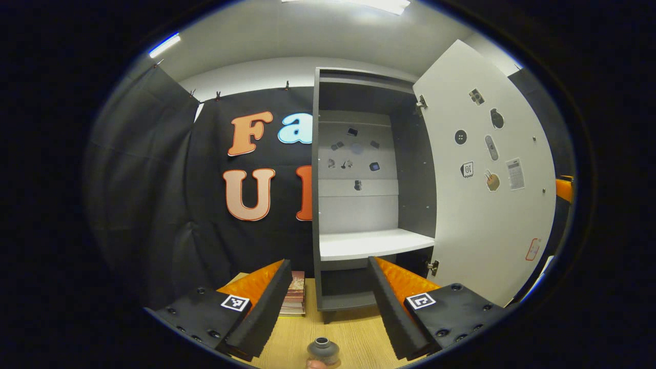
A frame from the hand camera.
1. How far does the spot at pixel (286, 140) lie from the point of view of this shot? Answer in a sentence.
It's 33.6 in away.
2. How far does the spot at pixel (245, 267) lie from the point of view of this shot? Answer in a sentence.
It's 29.8 in away.
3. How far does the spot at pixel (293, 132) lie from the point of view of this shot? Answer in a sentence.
It's 33.9 in away.
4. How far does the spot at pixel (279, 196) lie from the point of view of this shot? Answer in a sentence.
It's 31.6 in away.
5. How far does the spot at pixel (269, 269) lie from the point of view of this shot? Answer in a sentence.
It's 4.7 in away.
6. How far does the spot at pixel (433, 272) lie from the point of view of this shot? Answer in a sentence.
It's 13.5 in away.
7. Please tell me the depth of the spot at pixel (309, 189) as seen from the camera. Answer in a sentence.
It's about 31.9 in away.
